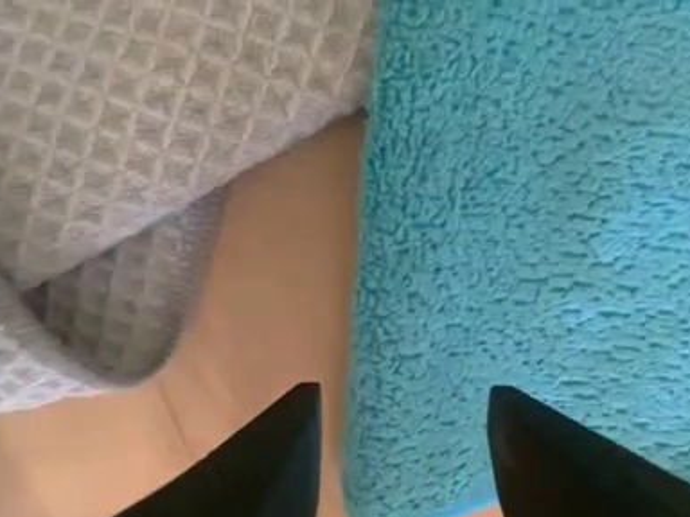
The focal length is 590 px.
Forward distance along the gripper's pointing direction, fingertips to the teal towel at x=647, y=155? Roughly is fine. Spell it out.
fifty-three millimetres
Which gripper-frame move puts the fingers right at the grey waffle cloth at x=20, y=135? Roughly is fine. Spell it out.
left by eighty millimetres, up by fifty millimetres, forward by thirty-one millimetres
Horizontal alignment with the teal towel requires moving which way, left or right?
right
